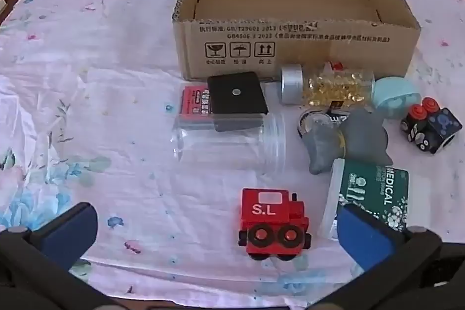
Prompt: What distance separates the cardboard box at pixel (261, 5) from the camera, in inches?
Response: The cardboard box at pixel (261, 5) sits 18.4 inches from the camera.

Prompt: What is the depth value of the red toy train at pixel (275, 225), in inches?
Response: Along the camera's viewing axis, the red toy train at pixel (275, 225) is 10.1 inches out.

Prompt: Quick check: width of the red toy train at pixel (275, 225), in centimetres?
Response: To fit around the red toy train at pixel (275, 225), the fingers should spread 5.0 centimetres.

